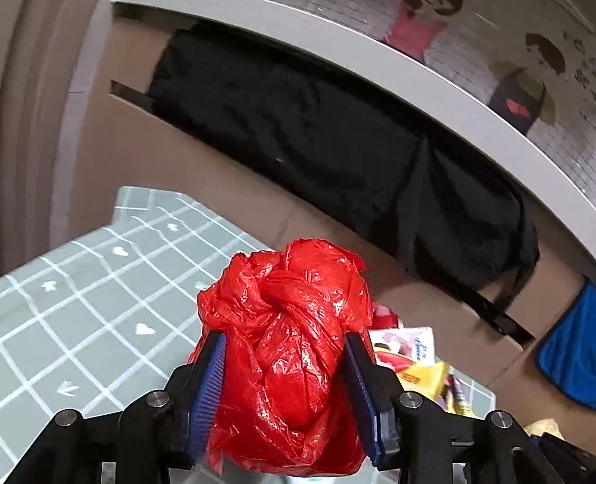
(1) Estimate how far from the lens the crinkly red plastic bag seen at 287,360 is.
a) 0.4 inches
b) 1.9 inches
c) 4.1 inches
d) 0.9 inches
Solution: c
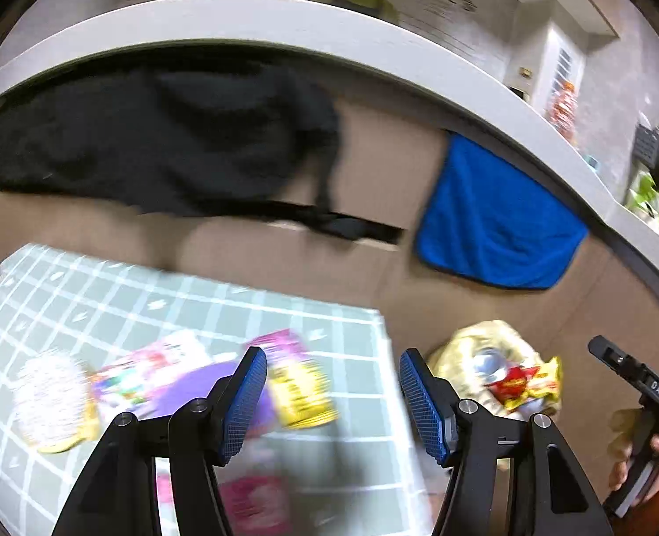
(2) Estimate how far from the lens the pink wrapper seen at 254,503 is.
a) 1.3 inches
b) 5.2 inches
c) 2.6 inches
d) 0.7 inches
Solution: b
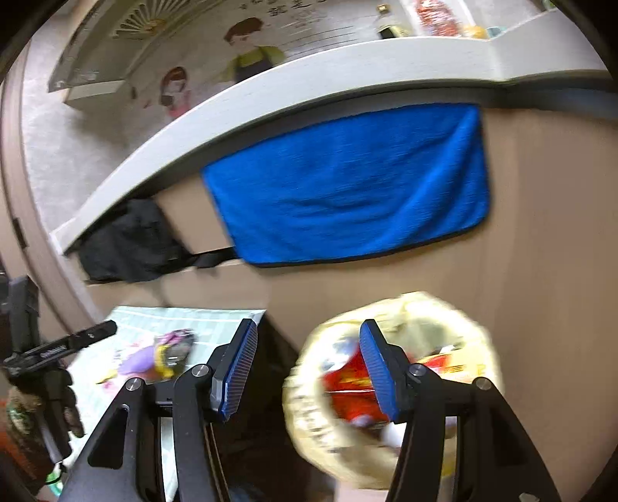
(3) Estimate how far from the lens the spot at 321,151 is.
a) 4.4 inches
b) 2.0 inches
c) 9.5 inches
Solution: c
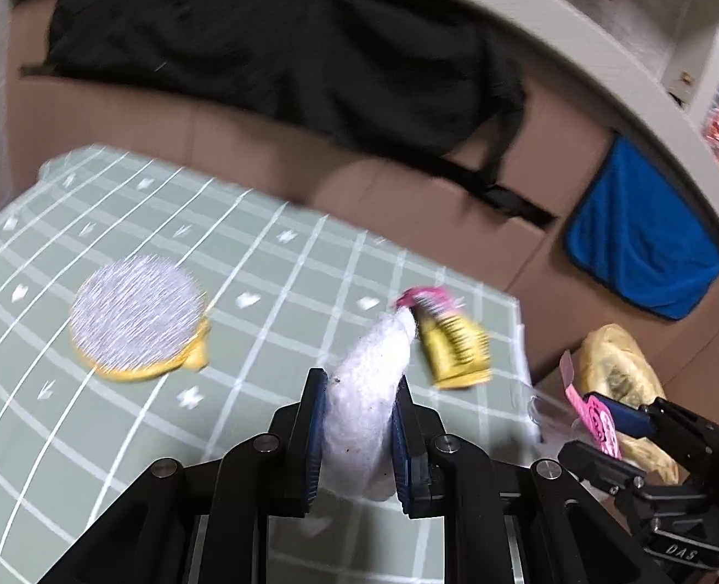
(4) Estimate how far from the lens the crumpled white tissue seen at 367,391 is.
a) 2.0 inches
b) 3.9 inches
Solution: b
